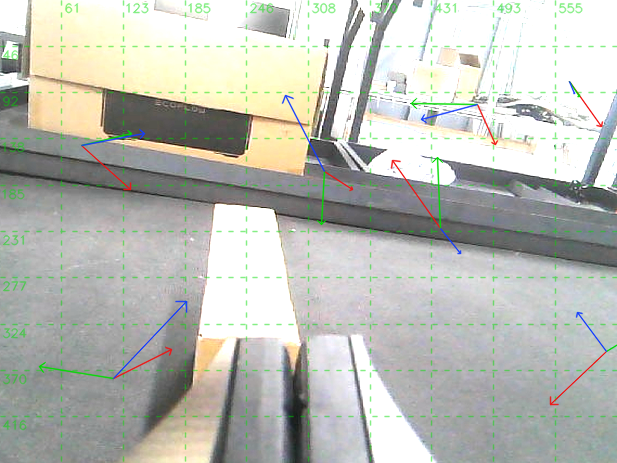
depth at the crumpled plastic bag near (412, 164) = 180.0 cm
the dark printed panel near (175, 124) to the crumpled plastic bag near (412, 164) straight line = 106.5 cm
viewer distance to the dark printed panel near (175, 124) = 90.5 cm
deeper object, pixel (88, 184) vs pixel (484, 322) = pixel (88, 184)
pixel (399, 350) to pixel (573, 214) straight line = 84.7 cm
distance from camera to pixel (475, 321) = 72.5 cm
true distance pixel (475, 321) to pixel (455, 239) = 32.7 cm
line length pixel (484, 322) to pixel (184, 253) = 41.2 cm
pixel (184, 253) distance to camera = 72.1 cm
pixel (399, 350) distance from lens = 61.2 cm
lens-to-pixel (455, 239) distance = 103.0 cm
